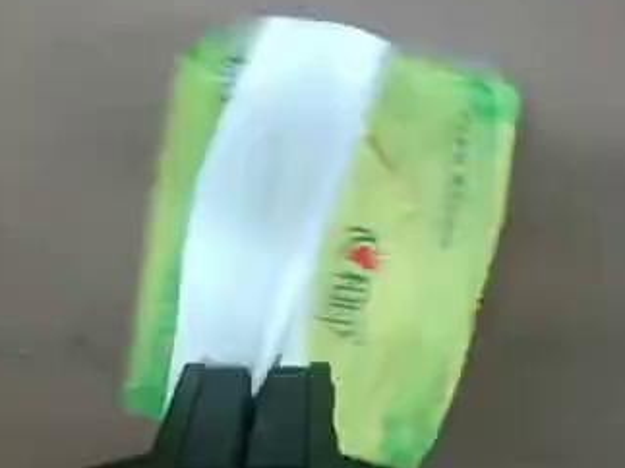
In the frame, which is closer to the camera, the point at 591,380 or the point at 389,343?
the point at 389,343

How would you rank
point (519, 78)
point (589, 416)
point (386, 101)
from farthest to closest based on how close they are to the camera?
point (589, 416) → point (519, 78) → point (386, 101)

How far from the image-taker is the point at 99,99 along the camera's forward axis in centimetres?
28.4

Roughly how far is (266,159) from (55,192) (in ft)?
0.507

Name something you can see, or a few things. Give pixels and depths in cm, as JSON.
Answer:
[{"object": "green tissue pack", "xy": [426, 258], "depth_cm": 22.2}]

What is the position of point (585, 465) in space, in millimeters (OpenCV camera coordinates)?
(104, 88, 294)

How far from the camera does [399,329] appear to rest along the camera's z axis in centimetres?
22.4

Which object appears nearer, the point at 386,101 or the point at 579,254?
the point at 386,101

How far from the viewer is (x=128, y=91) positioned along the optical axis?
282mm

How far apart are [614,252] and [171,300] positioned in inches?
6.34

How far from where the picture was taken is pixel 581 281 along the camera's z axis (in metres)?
0.281

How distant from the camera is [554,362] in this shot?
287 mm

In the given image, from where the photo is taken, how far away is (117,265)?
11.63 inches

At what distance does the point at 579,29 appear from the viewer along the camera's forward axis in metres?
0.264

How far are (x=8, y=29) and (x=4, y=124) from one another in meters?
0.037

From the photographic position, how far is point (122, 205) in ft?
0.954

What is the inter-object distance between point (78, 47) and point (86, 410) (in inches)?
5.72

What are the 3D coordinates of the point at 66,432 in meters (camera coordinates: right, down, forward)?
(-0.100, 0.080, 0.310)
